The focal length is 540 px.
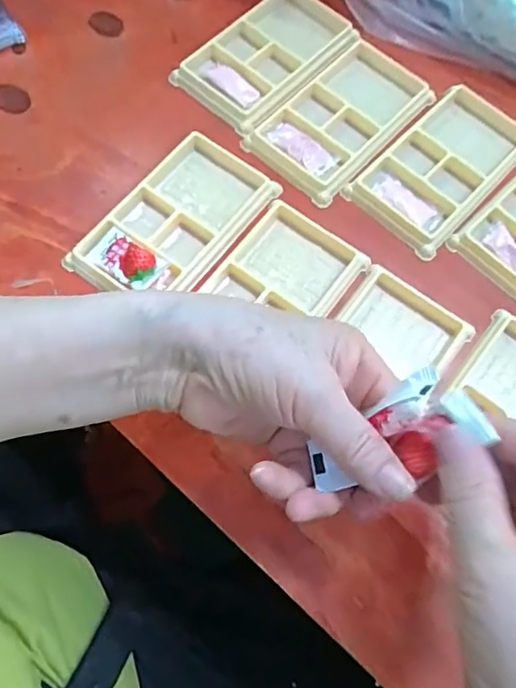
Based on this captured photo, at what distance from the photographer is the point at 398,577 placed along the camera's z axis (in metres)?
0.300

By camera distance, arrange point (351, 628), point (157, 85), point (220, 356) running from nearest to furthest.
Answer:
point (220, 356), point (351, 628), point (157, 85)

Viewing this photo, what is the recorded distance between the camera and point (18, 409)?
0.820 feet

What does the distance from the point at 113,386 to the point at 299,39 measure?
14.95 inches

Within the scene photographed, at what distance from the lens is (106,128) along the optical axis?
0.412m

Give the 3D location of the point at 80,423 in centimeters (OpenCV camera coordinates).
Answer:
(-8.5, 3.8, 26.0)

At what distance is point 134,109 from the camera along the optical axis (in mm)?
421

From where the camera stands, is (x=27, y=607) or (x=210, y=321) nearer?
(x=210, y=321)

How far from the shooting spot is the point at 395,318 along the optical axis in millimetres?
358

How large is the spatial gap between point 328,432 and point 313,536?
0.377ft

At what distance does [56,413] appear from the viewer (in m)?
0.253

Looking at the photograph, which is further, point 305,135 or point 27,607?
point 305,135

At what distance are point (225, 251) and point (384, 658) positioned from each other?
0.855ft

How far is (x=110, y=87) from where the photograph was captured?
1.411 feet

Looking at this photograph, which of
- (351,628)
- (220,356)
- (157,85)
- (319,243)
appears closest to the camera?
(220,356)

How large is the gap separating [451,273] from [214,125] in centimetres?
20.3

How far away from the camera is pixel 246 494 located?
1.042 feet

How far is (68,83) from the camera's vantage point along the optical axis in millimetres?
427

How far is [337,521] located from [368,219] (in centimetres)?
21.0

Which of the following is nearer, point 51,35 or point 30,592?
point 30,592

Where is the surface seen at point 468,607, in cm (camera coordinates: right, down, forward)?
(7.5, 9.3, 18.6)

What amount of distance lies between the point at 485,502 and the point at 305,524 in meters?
0.134

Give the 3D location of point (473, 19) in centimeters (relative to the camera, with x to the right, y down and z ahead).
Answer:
(17.0, -25.4, 43.6)
